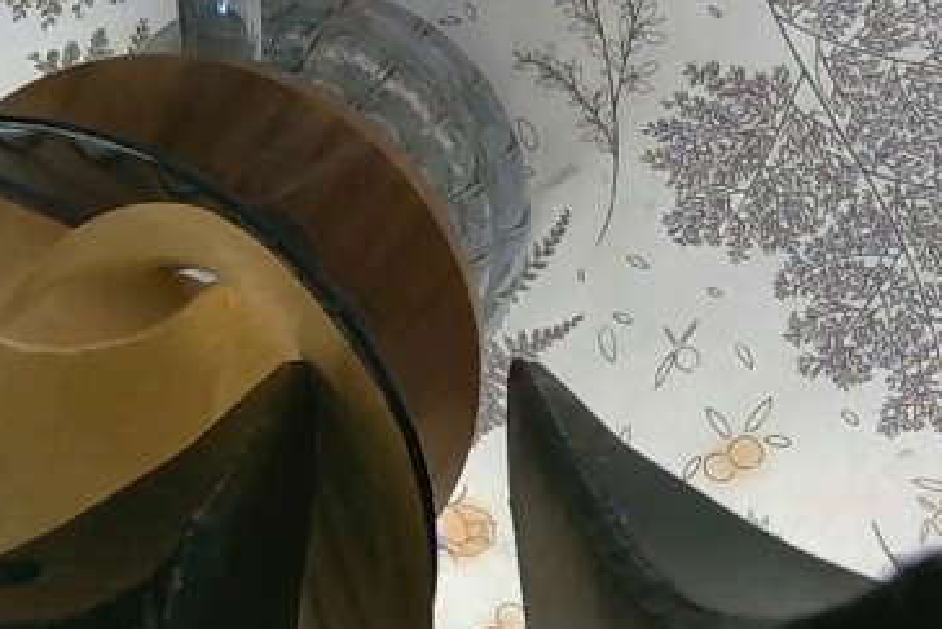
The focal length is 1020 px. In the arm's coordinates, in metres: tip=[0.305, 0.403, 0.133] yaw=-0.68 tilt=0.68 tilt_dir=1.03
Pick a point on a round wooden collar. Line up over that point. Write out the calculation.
Round wooden collar: pixel (241, 122)
Where the gripper would land: (404, 388)
Gap right in the picture ≈ -0.024 m
Gap up in the picture ≈ 0.039 m
Picture right, in the arm's axes = (cos(yaw), sin(yaw)) = (cos(-0.68), sin(-0.68)) = (0.778, -0.629)
Picture up, in the arm's axes = (-sin(yaw), cos(yaw)) = (0.629, 0.778)
Move = gap right × picture right + gap up × picture up = -0.024 × (0.778, -0.629) + 0.039 × (0.629, 0.778) = (0.006, 0.045) m
New position = tip + move = (0.305, 0.403) + (0.006, 0.045) = (0.311, 0.448) m
Length of the move = √(0.006² + 0.045²) = 0.045 m
Lined up to begin with (within 0.02 m)? 0.045 ≥ 0.02, so no
